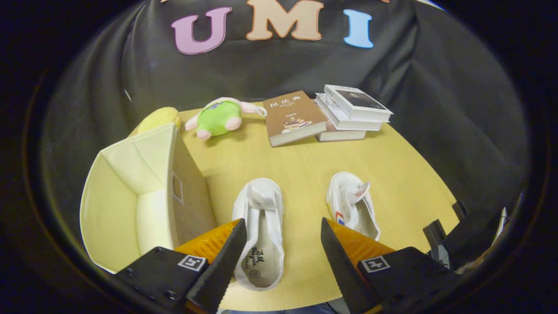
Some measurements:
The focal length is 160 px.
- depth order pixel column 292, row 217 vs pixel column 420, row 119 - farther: pixel column 420, row 119
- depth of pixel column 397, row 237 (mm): 244
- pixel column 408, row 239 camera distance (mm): 231
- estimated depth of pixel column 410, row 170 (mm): 384
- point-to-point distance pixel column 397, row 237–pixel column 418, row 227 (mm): 75
